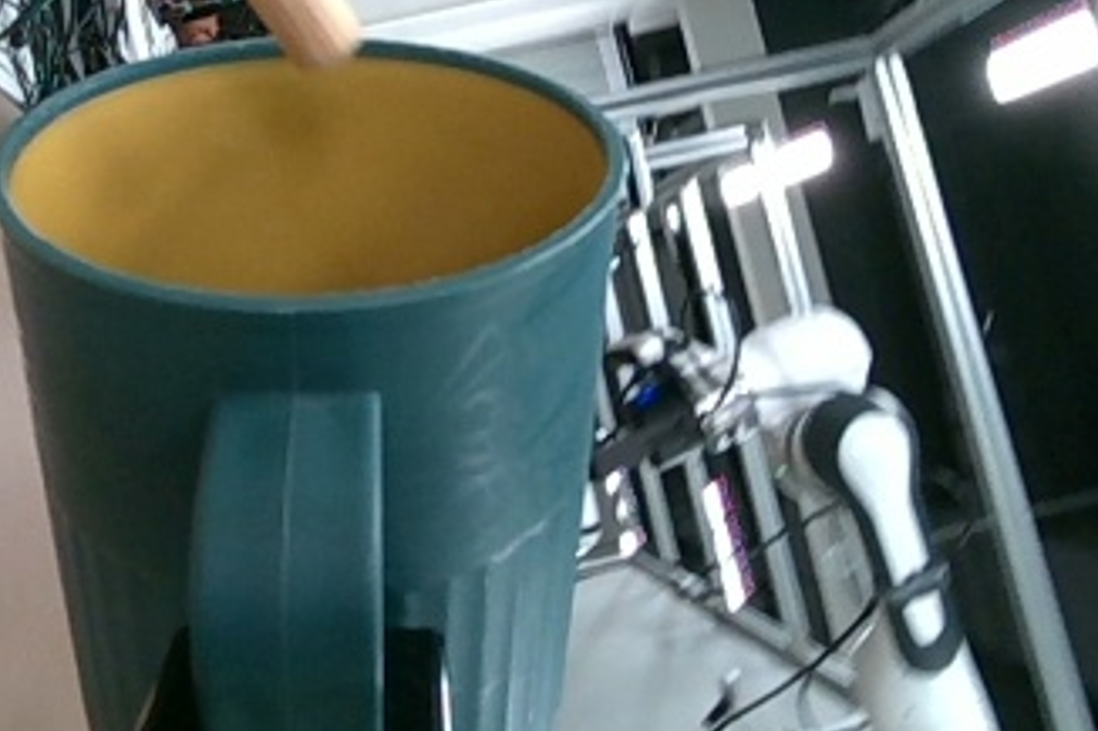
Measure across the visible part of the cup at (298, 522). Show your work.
Real size ≈ 6.4 cm
Endpoints: (52, 522), (577, 522)
Apparent size = 577 - 52 = 525 px
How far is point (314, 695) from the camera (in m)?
0.12
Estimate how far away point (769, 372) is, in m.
1.23
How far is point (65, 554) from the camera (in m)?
0.17
